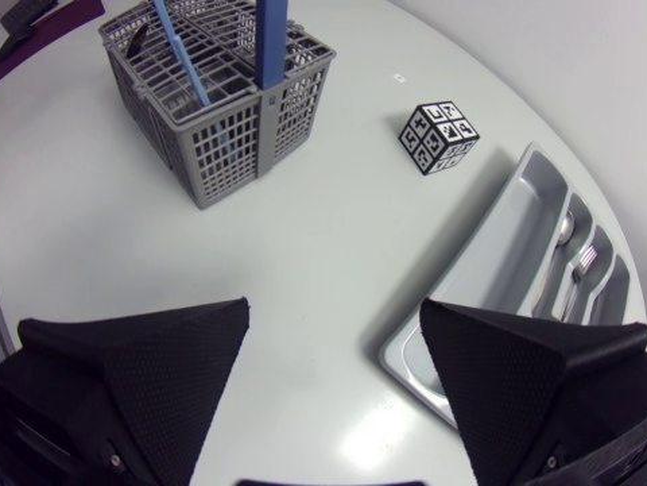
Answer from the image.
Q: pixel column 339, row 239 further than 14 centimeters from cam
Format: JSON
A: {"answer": true}
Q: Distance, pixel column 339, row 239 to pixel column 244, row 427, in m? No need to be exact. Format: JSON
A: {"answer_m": 0.19}
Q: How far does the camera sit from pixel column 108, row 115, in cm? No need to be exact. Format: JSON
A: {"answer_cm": 29}
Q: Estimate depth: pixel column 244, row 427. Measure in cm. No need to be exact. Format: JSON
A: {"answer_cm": 21}
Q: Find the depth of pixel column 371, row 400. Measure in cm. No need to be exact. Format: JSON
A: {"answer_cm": 24}
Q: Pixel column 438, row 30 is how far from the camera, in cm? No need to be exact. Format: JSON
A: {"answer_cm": 54}
